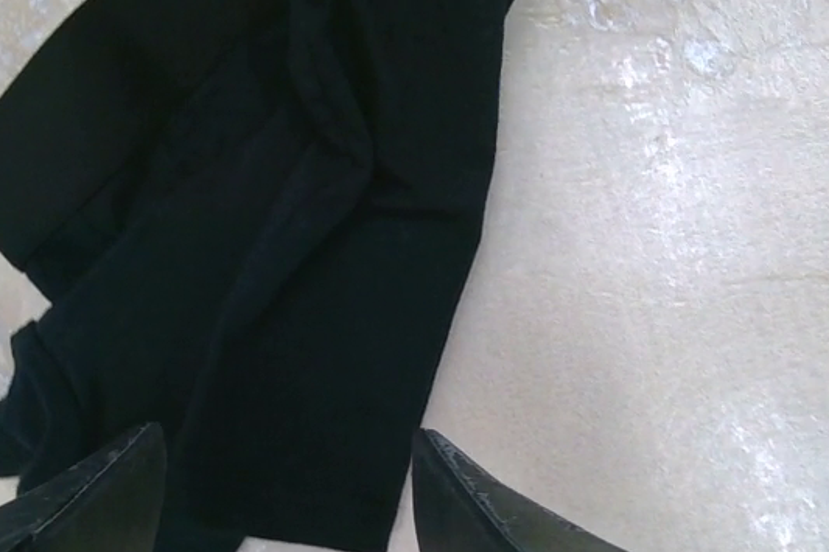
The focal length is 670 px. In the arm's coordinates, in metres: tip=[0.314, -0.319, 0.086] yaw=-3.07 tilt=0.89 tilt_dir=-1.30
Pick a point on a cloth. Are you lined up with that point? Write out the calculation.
Cloth: at (221, 168)
Where the gripper would land, going straight down: (341, 420)
Gap right in the image ≈ -0.037 m
Gap up in the image ≈ 0.078 m
Image right, in the arm's axes = (cos(yaw), sin(yaw)) = (cos(-3.07), sin(-3.07)) = (-0.997, -0.072)
Image up, in the arm's axes = (-sin(yaw), cos(yaw)) = (0.072, -0.997)
Move = gap right × image right + gap up × image up = -0.037 × (-0.997, -0.072) + 0.078 × (0.072, -0.997) = (0.043, -0.075) m
Target = tip + move = (0.314, -0.319) + (0.043, -0.075) = (0.357, -0.394) m
Length of the move = √(0.043² + (-0.075)²) = 0.086 m
Lined up (within 0.02 m)? 0.086 ≥ 0.02, so no
